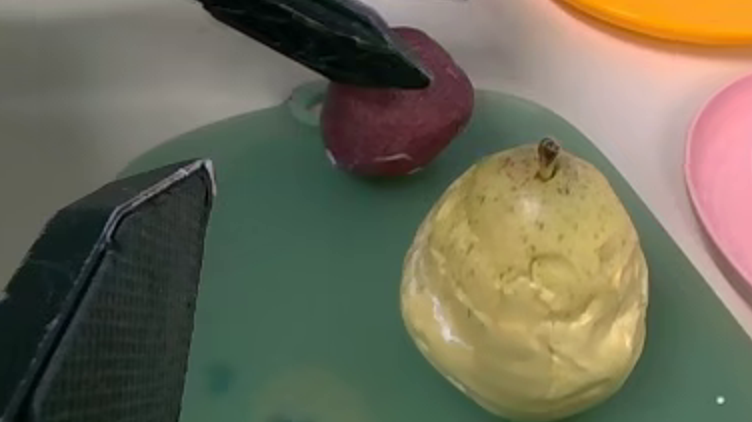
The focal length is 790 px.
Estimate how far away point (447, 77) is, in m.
0.296
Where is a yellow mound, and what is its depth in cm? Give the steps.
Position in the image: (525, 281)
Edges: (442, 195), (626, 379)
Size in pixels = √((626 - 442)² + (379 - 195)²) = 260 px
Real size ≈ 7.0 cm
Distance from the camera = focal length × real size / size in pixels = 790 × 7.0 / 260 = 21.3 cm
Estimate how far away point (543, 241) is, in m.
0.197
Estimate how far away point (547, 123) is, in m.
0.350
